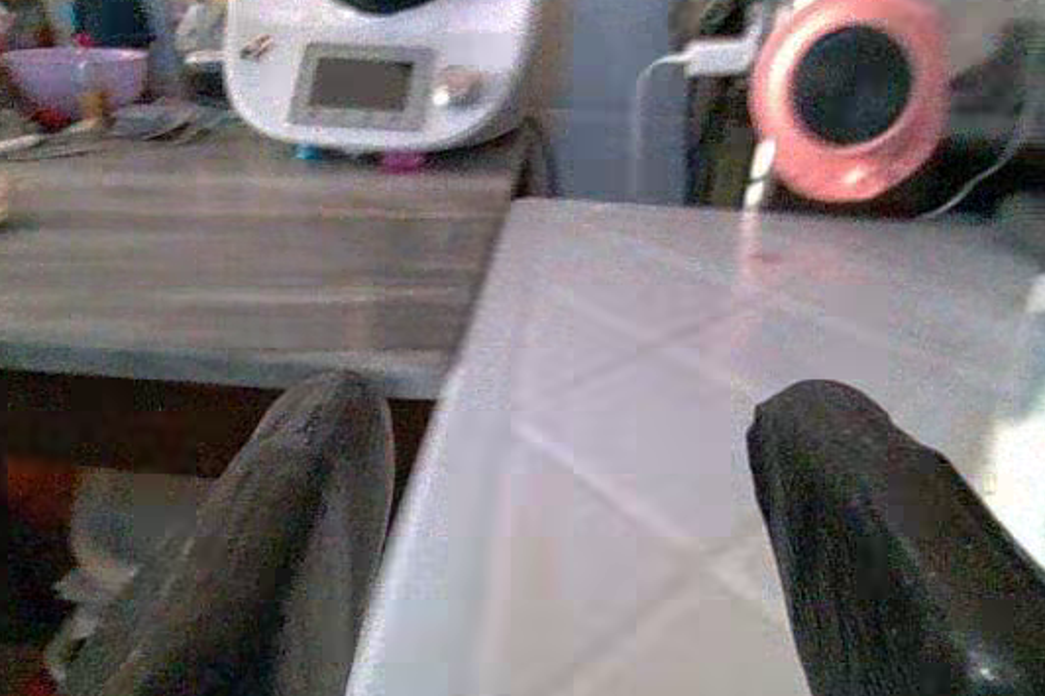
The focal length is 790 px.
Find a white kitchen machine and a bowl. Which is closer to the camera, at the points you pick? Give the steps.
White kitchen machine: at (385, 24), depth ≈ 70.3 cm
Bowl: at (50, 75), depth ≈ 80.2 cm
Comparison: 70.3 < 80.2
Closer: white kitchen machine
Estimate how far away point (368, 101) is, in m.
0.69
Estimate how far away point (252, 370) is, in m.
0.35
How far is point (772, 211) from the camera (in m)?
0.64
